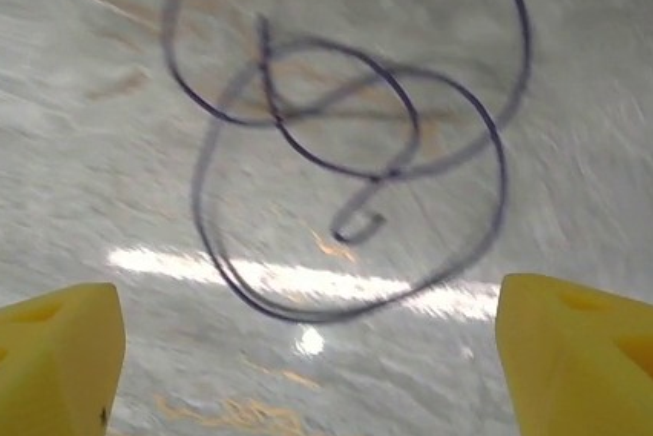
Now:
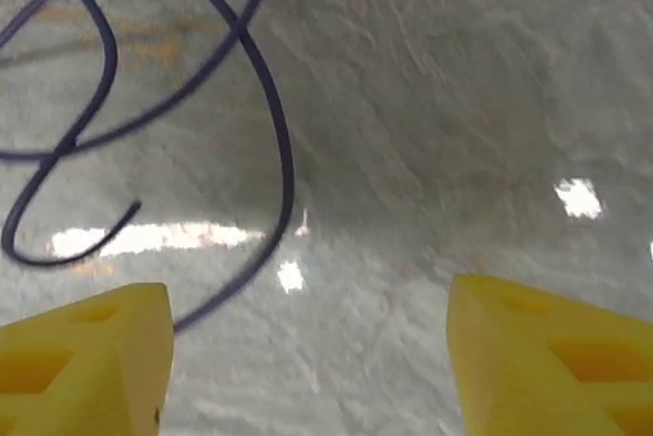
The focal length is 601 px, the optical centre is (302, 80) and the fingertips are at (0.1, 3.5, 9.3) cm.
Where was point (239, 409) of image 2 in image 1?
[410, 368]
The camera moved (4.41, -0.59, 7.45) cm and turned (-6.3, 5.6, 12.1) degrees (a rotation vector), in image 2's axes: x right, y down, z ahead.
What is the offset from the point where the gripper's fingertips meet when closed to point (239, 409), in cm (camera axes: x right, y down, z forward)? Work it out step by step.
Same point in image 1: (410, 368)
Lens distortion: small
Without the rotation = (410, 368) rotated by (6.3, -5.6, -12.1) degrees = (395, 266)
Shift in x = 395 − 239 = 156 px
Pixels from centre = 395 − 302 = 93 px
Depth = (focal length × move right − pixels from centre × move ahead) ÷ shift = (601 × 4.41 − 93 × 7.45) ÷ 156 = (2650.41 − 692.85) ÷ 156 = 1957.56 ÷ 156 = 12.5 cm
Right of the camera = (x − centre x) × depth ÷ focal length = (239 − 302) × 12.5 ÷ 601 = -1.3 cm
Down from the camera = (y − centre y) × depth ÷ focal length = (409 − 80) × 12.5 ÷ 601 = 6.8 cm
From the fingertips = (right, down, depth) − fingertips = (-1.3, 6.8, 12.5) − (0.1, 3.5, 9.3) = (-1.4, 3.3, 3.2) cm
Between the fingers? no
